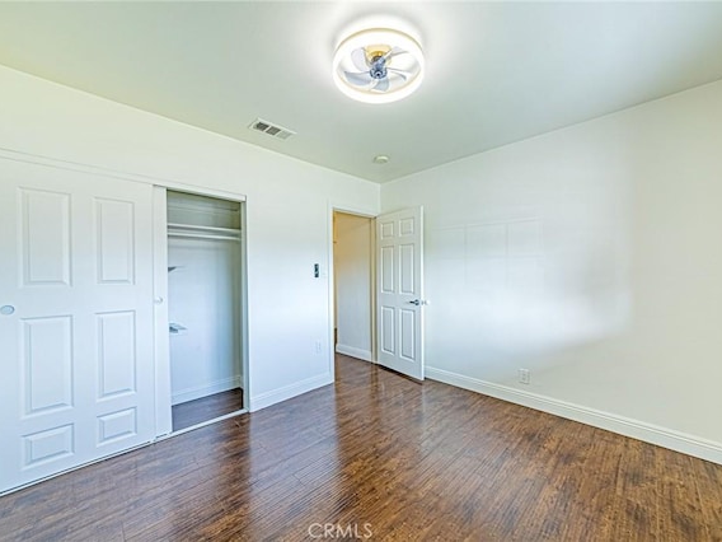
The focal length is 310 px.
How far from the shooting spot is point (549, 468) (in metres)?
2.09

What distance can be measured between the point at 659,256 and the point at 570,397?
1.36m

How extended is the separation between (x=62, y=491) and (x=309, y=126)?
119 inches

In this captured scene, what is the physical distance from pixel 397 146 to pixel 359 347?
9.77ft

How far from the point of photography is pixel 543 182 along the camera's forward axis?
2951 mm

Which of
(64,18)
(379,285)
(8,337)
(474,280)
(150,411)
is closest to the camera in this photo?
(64,18)

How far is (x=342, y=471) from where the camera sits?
209 cm

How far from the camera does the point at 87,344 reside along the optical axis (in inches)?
85.7

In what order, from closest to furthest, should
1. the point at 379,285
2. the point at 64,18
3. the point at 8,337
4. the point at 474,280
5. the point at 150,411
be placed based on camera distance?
the point at 64,18 < the point at 8,337 < the point at 150,411 < the point at 474,280 < the point at 379,285

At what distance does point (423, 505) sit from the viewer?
178 centimetres

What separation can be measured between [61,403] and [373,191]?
3.71 m

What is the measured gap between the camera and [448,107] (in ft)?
7.93

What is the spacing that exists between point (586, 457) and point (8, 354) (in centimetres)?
383

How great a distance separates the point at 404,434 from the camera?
8.40 ft

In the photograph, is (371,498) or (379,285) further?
(379,285)

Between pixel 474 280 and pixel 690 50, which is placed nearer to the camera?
pixel 690 50

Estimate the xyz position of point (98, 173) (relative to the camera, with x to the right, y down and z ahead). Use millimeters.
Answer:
(-1853, -686, 2220)

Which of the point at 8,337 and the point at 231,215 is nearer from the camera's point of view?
the point at 8,337

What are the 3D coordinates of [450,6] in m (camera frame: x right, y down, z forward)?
(0.43, -1.26, 1.50)

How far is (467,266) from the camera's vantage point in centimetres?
352

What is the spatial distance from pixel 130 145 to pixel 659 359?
4.30 m

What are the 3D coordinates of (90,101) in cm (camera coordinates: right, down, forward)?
(-189, -119, 220)

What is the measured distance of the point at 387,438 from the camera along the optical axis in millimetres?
2502
